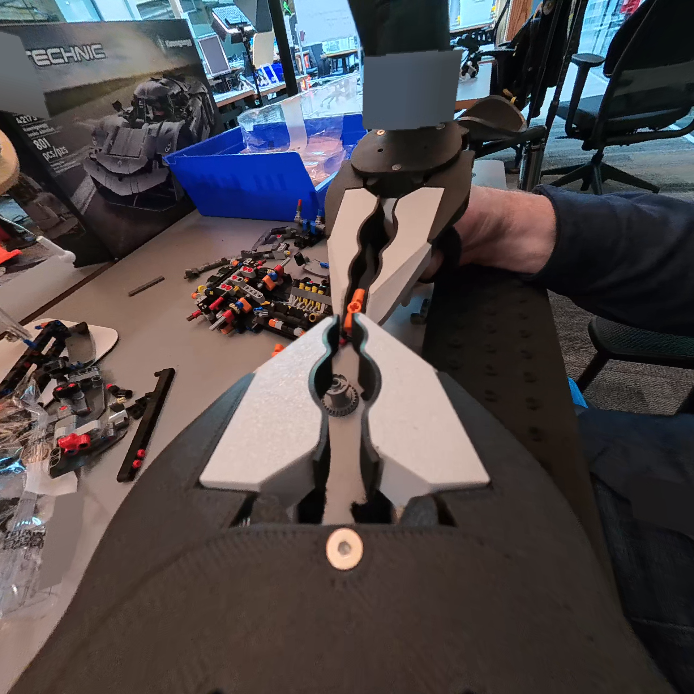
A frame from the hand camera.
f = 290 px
<question>the depth at the spot at (x=617, y=331)? Give it in meters. Roughly is fine.</question>
<answer>0.34 m</answer>
<question>Report the depth value at the spot at (x=438, y=678). Give it in meters. Roughly is fine.</question>
<answer>0.04 m</answer>
<question>Guess how far the spot at (x=528, y=82) is from the lens. Give it in meters. Roughly is fine.</question>
<answer>2.06 m</answer>
<question>Report the depth value at the spot at (x=306, y=268). Give it in meters. Roughly is fine.</question>
<answer>0.37 m</answer>
<question>which of the spot at (x=658, y=340) and the spot at (x=487, y=398) does the camera see from farther away</question>
<answer>The spot at (x=658, y=340)</answer>
<question>Camera distance of the spot at (x=370, y=583)? Give it in meters. Roughly is fine.</question>
<answer>0.05 m</answer>
